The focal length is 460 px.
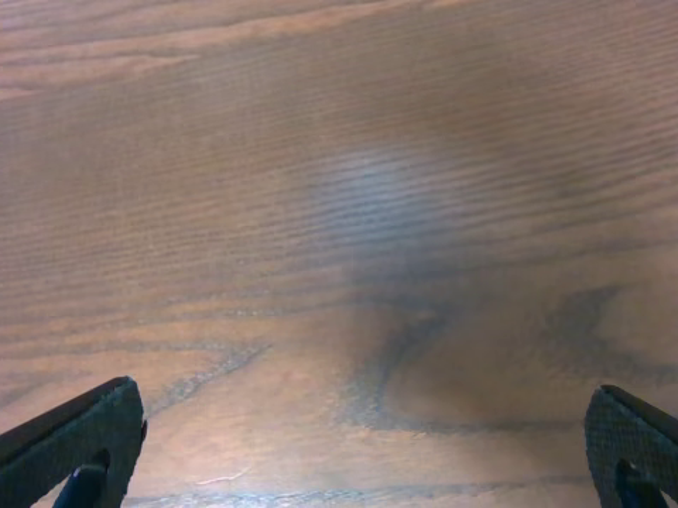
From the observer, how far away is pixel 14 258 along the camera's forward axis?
0.822ft

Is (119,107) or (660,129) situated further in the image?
(119,107)

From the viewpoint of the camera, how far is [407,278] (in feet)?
0.69

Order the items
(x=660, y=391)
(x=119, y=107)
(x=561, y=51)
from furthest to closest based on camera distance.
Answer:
(x=119, y=107) → (x=561, y=51) → (x=660, y=391)

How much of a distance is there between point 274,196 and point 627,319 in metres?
0.17

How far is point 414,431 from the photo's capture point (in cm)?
19.0

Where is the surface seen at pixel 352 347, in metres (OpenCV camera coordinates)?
(0.006, 0.042, 0.205)

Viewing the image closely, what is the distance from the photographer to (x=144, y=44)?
28.8 centimetres

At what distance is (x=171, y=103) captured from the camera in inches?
10.59

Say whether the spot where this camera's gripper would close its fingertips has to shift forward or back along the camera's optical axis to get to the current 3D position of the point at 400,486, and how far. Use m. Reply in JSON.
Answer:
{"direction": "forward", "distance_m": 0.089}

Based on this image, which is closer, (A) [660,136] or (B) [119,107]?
(A) [660,136]

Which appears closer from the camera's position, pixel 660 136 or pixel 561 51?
pixel 660 136

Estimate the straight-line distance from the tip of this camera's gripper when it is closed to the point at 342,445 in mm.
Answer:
108

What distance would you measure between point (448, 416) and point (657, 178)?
14.8 centimetres

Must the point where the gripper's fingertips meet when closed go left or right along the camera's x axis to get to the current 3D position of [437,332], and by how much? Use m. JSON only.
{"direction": "right", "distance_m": 0.039}

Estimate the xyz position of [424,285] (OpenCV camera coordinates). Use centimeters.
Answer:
(3.9, 1.5, 20.9)

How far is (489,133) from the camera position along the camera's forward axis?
23.0 centimetres

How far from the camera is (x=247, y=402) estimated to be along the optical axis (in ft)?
0.67

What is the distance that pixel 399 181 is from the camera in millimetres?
229

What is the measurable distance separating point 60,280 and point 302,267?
0.13 meters

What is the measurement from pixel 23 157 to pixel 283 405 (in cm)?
21.3

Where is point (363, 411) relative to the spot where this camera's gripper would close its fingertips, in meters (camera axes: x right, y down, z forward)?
(0.006, 0.033, 0.101)

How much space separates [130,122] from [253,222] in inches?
4.08

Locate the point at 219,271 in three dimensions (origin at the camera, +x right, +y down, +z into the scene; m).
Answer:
(-0.058, 0.009, 0.229)

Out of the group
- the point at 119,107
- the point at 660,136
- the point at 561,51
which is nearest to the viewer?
the point at 660,136

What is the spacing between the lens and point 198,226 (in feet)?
0.78

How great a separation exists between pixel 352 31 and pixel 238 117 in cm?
8.4
